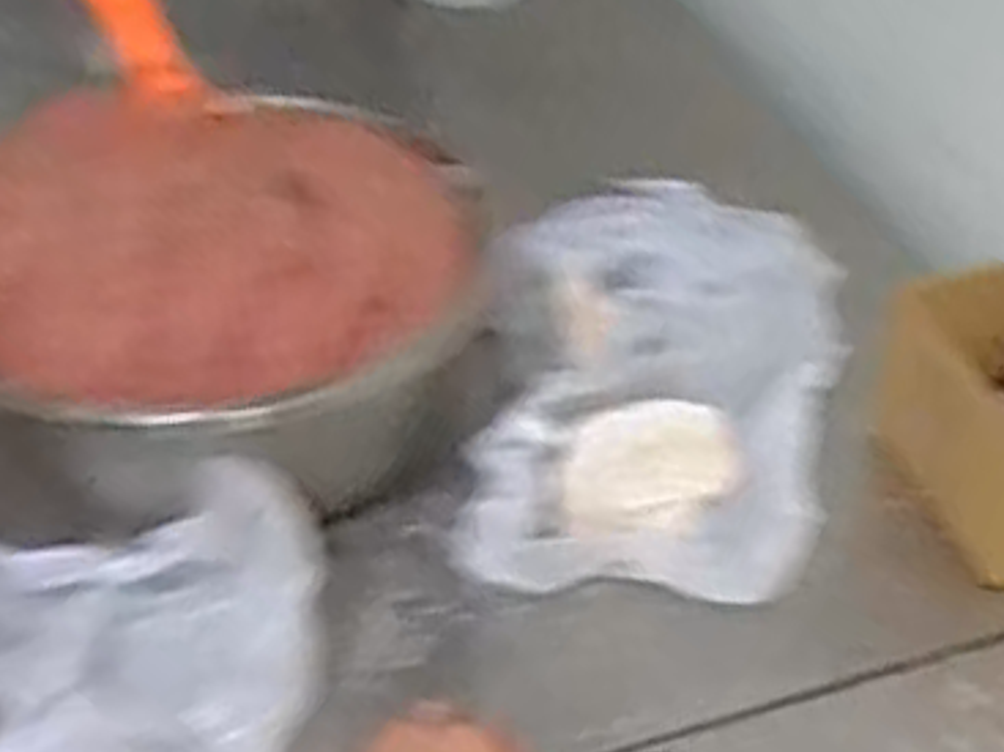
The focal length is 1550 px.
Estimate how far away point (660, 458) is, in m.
0.752
